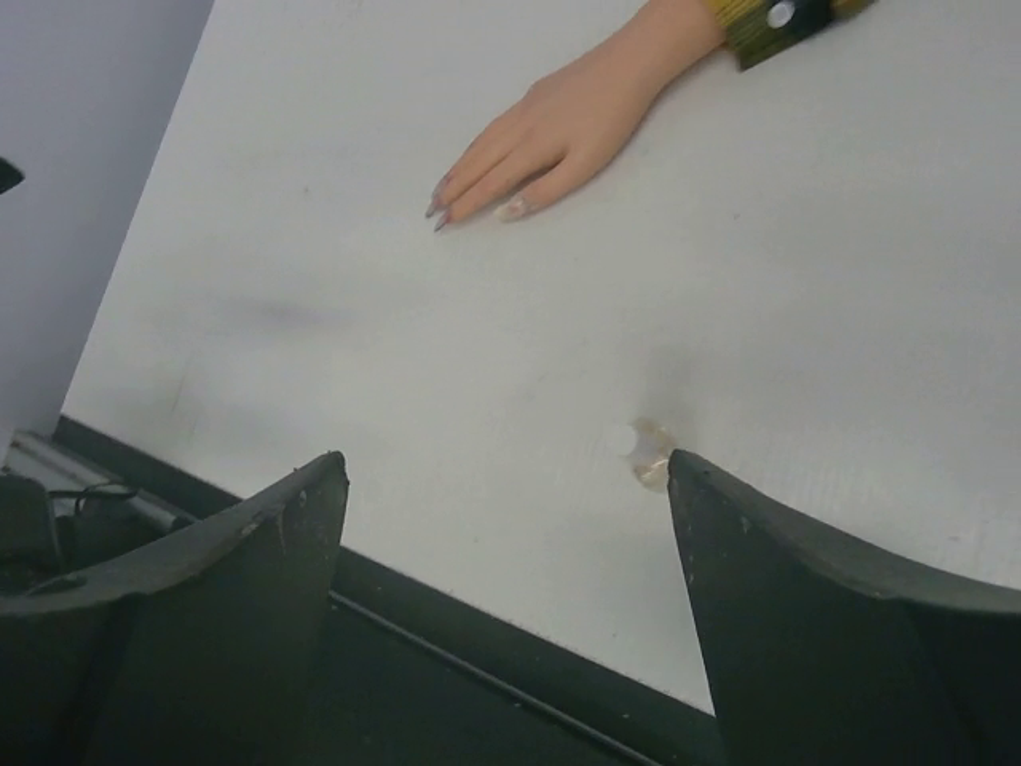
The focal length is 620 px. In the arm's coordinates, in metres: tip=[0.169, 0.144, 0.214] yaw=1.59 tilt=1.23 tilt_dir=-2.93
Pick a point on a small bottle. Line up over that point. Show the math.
Small bottle: pixel (643, 442)
Going straight down, the gripper lands at: (702, 528)
Offset right in the image ≈ -0.011 m
Offset up in the image ≈ 0.036 m
Image right, in the arm's axes = (cos(yaw), sin(yaw)) = (cos(1.59), sin(1.59)) = (-0.019, 1.000)
Image up, in the arm's axes = (-sin(yaw), cos(yaw)) = (-1.000, -0.019)
Move = offset right × image right + offset up × image up = -0.011 × (-0.019, 1.000) + 0.036 × (-1.000, -0.019) = (-0.036, -0.012) m
Goal = tip + move = (0.169, 0.144) + (-0.036, -0.012) = (0.133, 0.132) m
Length of the move = √((-0.036)² + (-0.012)²) = 0.038 m
Lined up already (within 0.02 m)? 0.038 ≥ 0.02, so no
